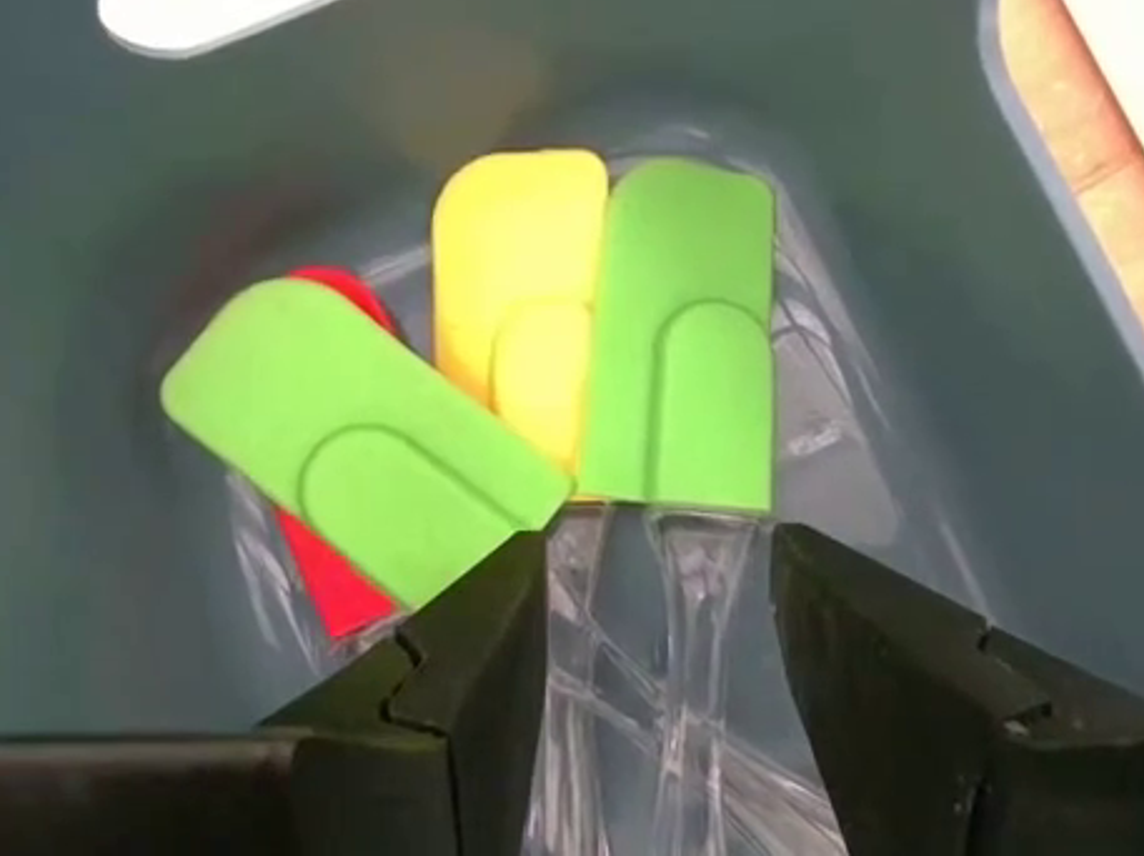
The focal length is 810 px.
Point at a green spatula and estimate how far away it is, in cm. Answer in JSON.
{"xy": [324, 409], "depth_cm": 12.0}
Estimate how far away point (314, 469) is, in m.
0.116
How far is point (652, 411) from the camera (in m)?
0.128
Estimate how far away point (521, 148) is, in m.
0.140
